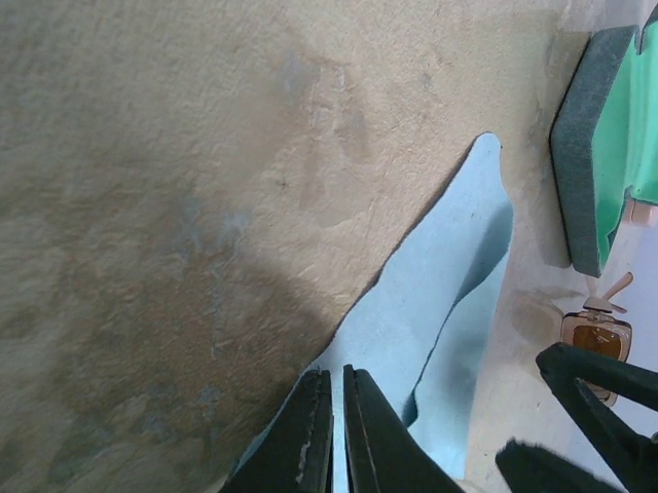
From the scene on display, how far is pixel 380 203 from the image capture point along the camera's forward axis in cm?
9.8

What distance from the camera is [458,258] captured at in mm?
137

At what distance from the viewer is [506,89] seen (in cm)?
13.4

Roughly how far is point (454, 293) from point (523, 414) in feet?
0.71

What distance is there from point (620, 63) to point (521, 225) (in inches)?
3.12

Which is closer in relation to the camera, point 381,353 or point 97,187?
point 97,187

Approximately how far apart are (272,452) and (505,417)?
9.64 inches

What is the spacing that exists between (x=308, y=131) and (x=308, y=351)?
4.9 cm

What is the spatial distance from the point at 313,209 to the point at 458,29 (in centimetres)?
6.5

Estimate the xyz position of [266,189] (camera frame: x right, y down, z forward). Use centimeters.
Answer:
(-1.1, -1.0, 7.2)

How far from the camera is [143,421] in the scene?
6.5 cm

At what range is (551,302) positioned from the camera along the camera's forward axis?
0.27 m

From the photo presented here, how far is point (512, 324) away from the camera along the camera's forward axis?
0.697ft

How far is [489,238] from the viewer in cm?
15.2

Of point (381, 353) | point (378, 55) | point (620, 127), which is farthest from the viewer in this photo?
point (620, 127)

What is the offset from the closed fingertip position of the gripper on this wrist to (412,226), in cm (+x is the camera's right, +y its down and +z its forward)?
(2.2, -4.0, 1.6)

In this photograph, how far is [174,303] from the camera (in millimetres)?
64

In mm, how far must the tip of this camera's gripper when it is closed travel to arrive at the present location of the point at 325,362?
7

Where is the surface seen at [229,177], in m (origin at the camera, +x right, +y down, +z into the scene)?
(-0.016, -0.012, 0.066)

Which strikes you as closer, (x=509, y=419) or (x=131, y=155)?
(x=131, y=155)

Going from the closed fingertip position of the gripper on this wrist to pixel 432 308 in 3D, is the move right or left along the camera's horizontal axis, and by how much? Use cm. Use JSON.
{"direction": "right", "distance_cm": 3.2}

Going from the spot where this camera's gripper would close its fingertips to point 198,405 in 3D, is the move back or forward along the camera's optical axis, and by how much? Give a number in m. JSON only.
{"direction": "back", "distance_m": 0.023}

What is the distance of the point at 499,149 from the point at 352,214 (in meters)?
0.08

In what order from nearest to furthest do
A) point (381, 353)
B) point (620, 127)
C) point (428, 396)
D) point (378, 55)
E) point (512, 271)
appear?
point (378, 55)
point (381, 353)
point (428, 396)
point (512, 271)
point (620, 127)

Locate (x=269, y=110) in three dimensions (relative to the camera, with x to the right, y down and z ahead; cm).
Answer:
(-1.0, -2.3, 6.8)

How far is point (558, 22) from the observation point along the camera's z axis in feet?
0.50
